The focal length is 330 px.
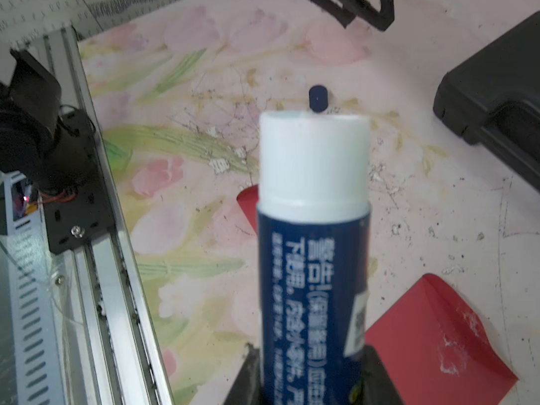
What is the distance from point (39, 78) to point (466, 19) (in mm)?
574

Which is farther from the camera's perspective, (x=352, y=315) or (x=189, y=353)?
(x=189, y=353)

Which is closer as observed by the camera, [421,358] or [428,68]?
[421,358]

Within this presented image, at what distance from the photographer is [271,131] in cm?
6.2

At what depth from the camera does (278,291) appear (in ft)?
0.217

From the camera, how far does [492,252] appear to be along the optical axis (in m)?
0.327

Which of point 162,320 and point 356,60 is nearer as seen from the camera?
point 162,320

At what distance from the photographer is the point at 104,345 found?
14.32 inches

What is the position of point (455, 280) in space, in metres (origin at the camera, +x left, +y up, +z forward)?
(-0.188, -0.072, 0.324)

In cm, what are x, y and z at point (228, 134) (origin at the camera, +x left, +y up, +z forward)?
(5.2, 8.7, 45.2)

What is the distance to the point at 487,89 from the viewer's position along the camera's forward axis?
0.335m

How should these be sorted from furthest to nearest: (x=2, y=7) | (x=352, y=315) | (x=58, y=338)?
1. (x=2, y=7)
2. (x=58, y=338)
3. (x=352, y=315)

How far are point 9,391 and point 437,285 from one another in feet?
1.368

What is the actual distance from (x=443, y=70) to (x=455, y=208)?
0.667ft

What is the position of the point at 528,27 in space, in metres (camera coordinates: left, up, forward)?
(-0.317, 0.200, 0.362)

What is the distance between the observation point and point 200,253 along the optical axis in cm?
38.7

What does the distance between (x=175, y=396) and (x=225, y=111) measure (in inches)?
12.52

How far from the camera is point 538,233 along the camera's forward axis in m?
0.326

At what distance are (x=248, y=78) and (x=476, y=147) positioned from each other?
0.322 metres

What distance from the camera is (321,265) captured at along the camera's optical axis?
62mm

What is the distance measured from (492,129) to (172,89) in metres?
0.429

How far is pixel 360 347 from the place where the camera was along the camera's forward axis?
72 mm

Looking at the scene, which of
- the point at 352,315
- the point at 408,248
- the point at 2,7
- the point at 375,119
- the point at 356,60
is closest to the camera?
the point at 352,315
